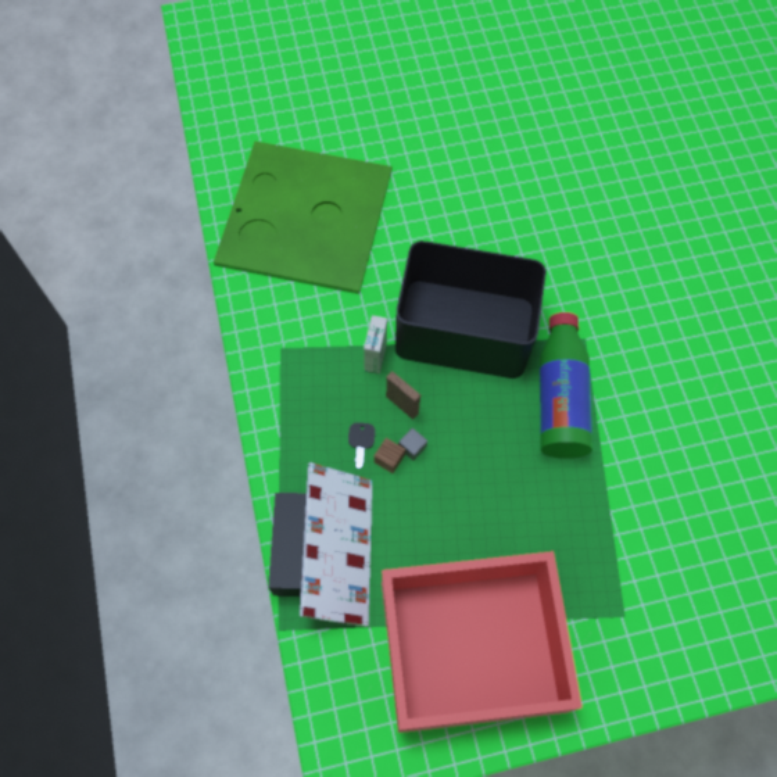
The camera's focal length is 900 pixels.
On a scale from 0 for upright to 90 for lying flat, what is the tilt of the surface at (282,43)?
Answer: ~90 degrees
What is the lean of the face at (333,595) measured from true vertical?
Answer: ~48 degrees
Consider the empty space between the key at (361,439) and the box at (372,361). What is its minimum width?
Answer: ~2.2 inches
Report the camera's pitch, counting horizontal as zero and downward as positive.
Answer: ~67 degrees
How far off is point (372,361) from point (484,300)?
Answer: ~5.8 inches
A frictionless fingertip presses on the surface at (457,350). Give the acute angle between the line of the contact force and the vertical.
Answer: ~90 degrees
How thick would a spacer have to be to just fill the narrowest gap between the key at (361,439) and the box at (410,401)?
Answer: ~1.3 inches
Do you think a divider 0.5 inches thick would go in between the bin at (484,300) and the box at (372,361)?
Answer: no
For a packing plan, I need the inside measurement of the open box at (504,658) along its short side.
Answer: ~4.5 inches
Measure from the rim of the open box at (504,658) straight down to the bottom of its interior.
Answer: ~2.3 inches
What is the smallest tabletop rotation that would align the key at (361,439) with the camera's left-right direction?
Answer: ~85 degrees
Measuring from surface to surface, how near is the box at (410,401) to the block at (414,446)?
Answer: ~0.6 inches
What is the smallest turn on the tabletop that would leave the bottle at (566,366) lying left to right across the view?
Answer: ~87 degrees
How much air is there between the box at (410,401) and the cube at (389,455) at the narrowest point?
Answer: ~1.4 inches
